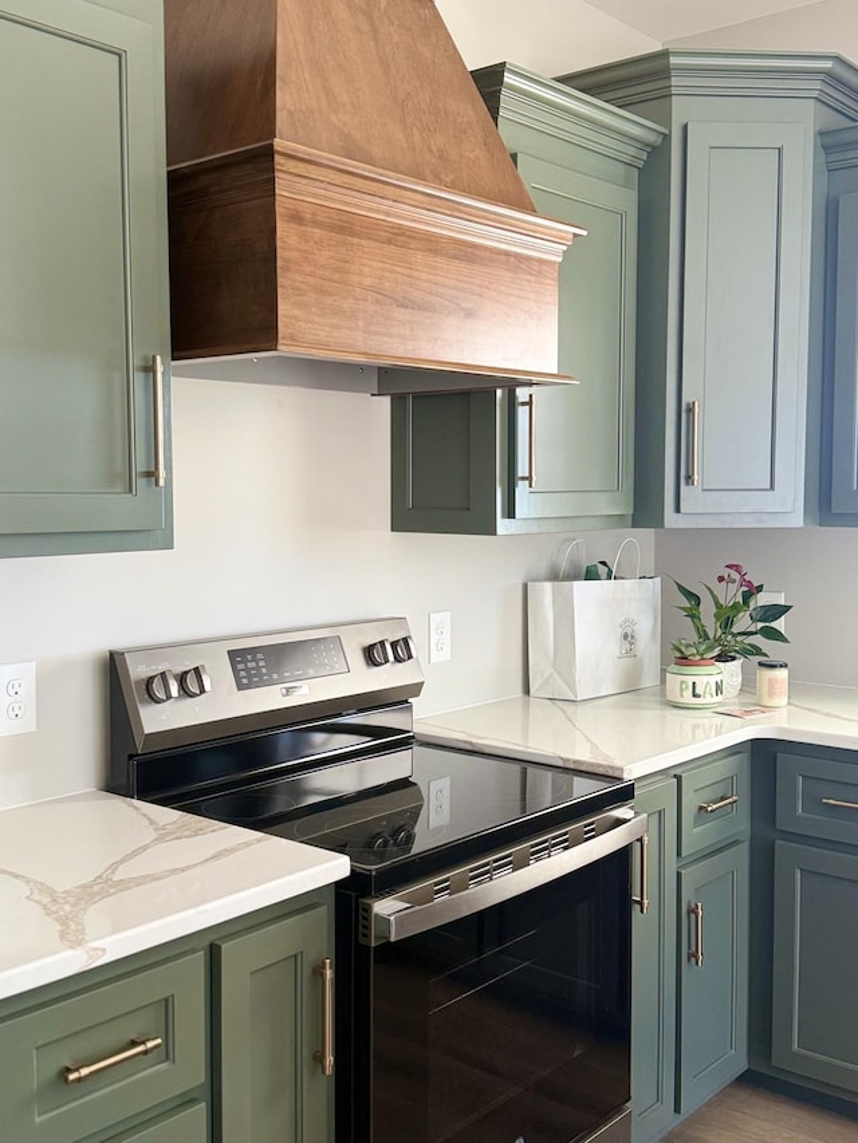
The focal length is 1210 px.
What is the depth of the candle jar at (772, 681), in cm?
291.6
